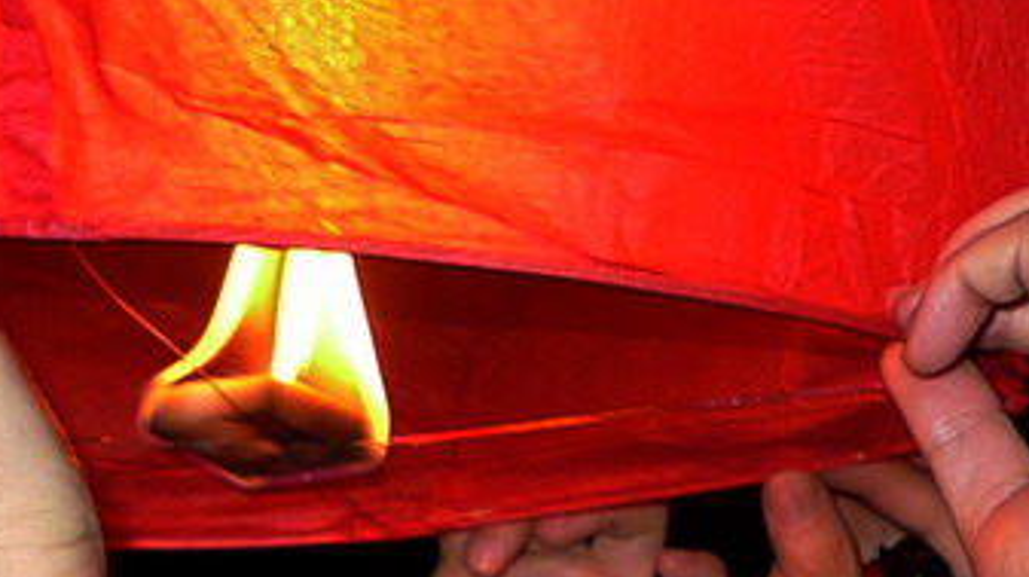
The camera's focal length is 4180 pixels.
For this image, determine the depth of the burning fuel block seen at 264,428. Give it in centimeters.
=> 98.7 cm
